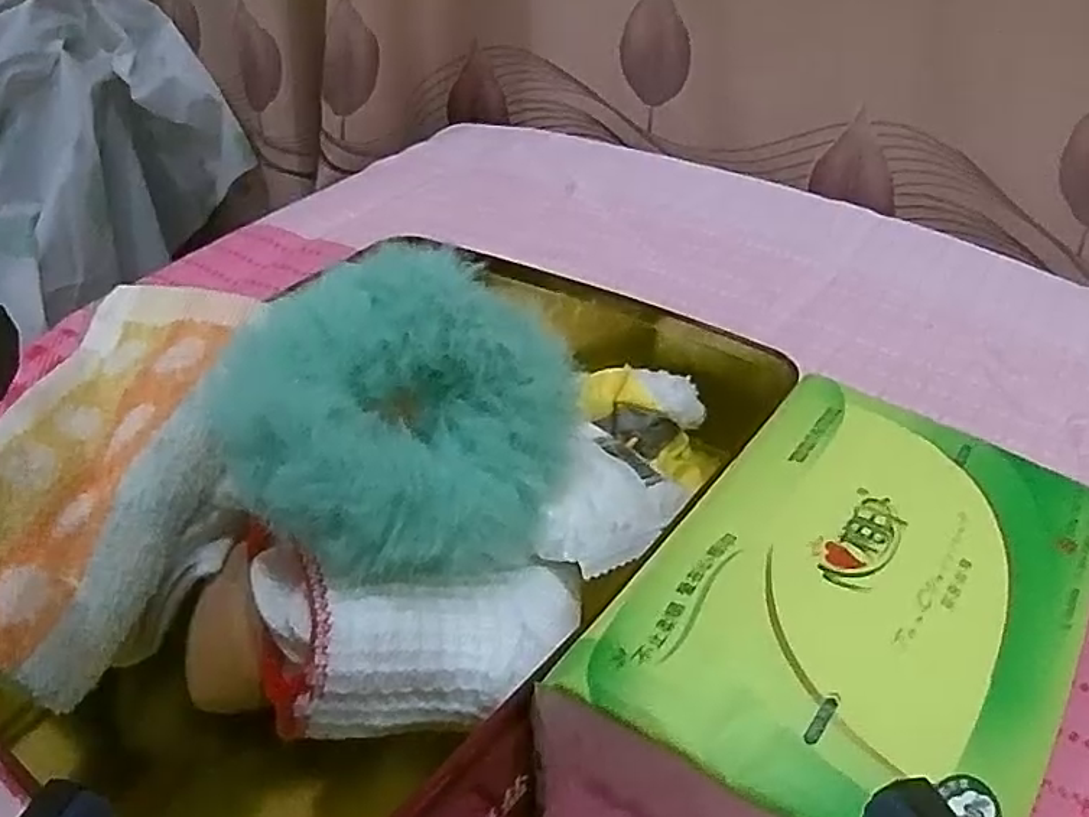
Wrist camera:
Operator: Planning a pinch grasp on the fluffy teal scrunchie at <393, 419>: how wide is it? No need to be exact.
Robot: 0.08 meters
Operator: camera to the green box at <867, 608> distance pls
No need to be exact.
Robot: 0.17 meters
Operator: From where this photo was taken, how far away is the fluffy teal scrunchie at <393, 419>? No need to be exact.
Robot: 0.19 meters
